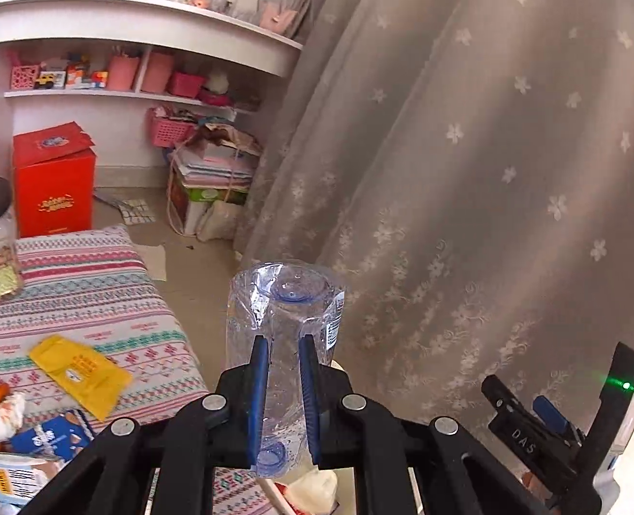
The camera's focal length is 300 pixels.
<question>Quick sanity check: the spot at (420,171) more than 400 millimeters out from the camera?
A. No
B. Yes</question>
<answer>B</answer>
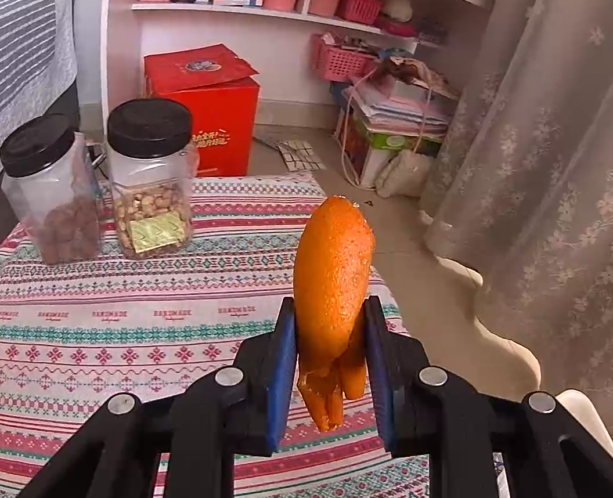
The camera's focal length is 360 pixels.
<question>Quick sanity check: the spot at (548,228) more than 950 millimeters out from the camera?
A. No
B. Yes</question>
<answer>A</answer>
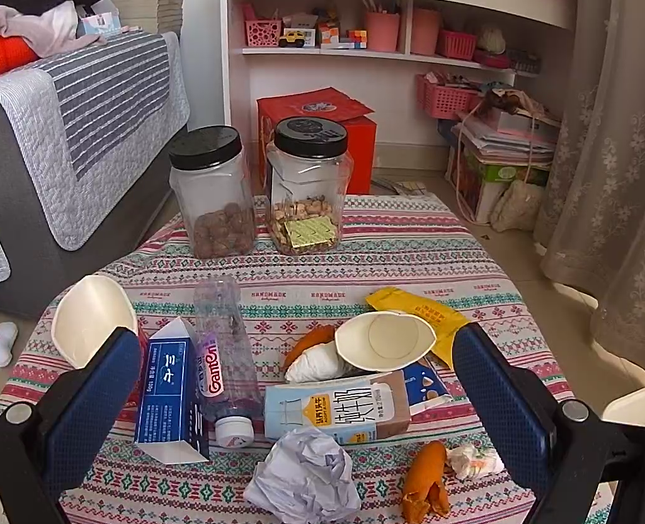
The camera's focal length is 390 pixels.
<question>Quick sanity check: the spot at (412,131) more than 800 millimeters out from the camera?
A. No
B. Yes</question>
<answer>B</answer>
